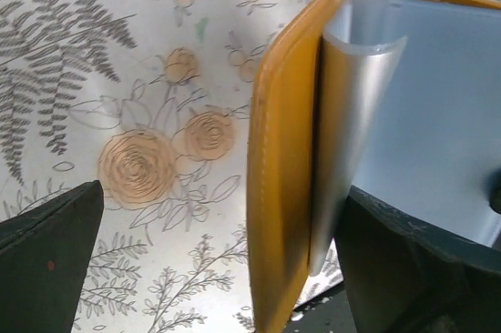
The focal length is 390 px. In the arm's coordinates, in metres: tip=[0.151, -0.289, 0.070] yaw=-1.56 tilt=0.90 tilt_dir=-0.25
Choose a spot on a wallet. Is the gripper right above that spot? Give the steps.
Wallet: pixel (480, 118)
Going straight down, the gripper lands at: (217, 192)
Error right in the picture: about 0.067 m
Error up in the picture: about 0.027 m
Picture right, in the arm's axes = (cos(yaw), sin(yaw)) = (cos(-1.56), sin(-1.56)) = (0.011, -1.000)
Picture up, in the arm's axes = (-sin(yaw), cos(yaw)) = (1.000, 0.011)
Move = error right * picture right + error up * picture up = 0.067 * (0.011, -1.000) + 0.027 * (1.000, 0.011) = (0.028, -0.067) m
New position = tip + move = (0.151, -0.289) + (0.028, -0.067) = (0.179, -0.356) m
Length of the move = sqrt(0.028^2 + (-0.067)^2) = 0.073 m
Lined up (within 0.02 m)? 0.073 >= 0.02, so no
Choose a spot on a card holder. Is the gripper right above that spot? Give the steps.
Card holder: pixel (281, 226)
Going straight down, the gripper lands at: (217, 192)
Error right in the picture: about 0.003 m
Error up in the picture: about -0.003 m
Picture right, in the arm's axes = (cos(yaw), sin(yaw)) = (cos(-1.56), sin(-1.56)) = (0.011, -1.000)
Picture up, in the arm's axes = (-sin(yaw), cos(yaw)) = (1.000, 0.011)
Move = error right * picture right + error up * picture up = 0.003 * (0.011, -1.000) + (-0.003) * (1.000, 0.011) = (-0.003, -0.003) m
New position = tip + move = (0.151, -0.289) + (-0.003, -0.003) = (0.148, -0.292) m
Length of the move = sqrt((-0.003)^2 + (-0.003)^2) = 0.004 m
Lined up (within 0.02 m)? 0.004 < 0.02, so yes
